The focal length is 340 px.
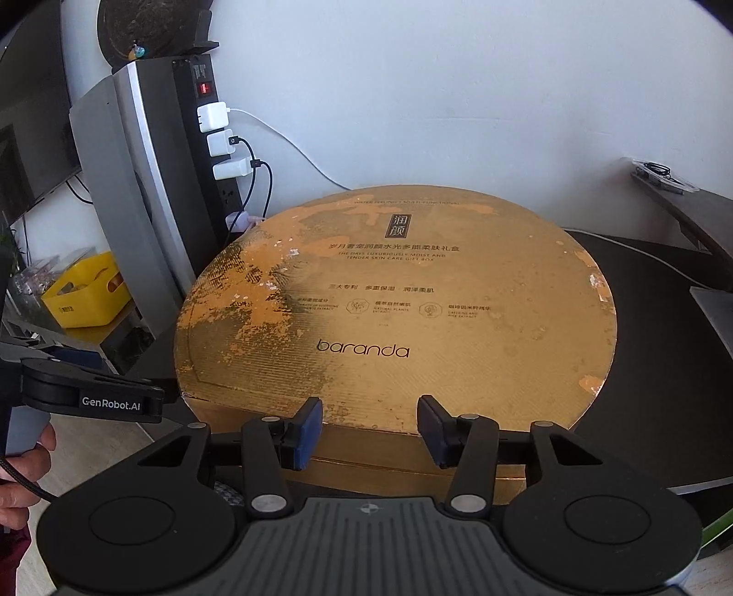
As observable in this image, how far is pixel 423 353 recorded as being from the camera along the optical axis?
21.0cm

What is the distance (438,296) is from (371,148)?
40.8 cm

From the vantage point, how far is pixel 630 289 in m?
0.367

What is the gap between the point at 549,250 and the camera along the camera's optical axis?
10.73 inches

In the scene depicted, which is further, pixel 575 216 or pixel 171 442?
pixel 575 216

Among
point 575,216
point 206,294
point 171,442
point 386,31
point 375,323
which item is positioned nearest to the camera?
point 171,442

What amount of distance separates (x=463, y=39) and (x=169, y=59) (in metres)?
0.493

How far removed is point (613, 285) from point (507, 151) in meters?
0.273

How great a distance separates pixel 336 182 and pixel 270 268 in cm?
35.7

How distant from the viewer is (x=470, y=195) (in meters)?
0.365

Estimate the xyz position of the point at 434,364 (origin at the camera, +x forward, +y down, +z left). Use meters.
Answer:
(0.203, 0.026, -0.042)

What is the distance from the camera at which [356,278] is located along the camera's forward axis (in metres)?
0.277

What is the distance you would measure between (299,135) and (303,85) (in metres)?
0.099

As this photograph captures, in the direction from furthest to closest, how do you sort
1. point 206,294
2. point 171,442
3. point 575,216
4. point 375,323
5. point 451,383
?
1. point 575,216
2. point 206,294
3. point 375,323
4. point 451,383
5. point 171,442

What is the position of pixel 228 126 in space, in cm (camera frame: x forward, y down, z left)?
(55.7, -38.8, 27.0)

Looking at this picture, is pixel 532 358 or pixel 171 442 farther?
pixel 532 358

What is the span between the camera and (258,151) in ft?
1.913

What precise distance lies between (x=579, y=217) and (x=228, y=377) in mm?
598

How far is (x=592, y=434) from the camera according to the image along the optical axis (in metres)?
0.226

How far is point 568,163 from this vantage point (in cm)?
45.1

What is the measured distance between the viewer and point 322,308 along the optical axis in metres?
0.255

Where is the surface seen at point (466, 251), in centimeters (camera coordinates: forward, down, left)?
(28.3, -6.1, -8.8)

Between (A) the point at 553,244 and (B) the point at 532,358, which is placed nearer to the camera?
(B) the point at 532,358
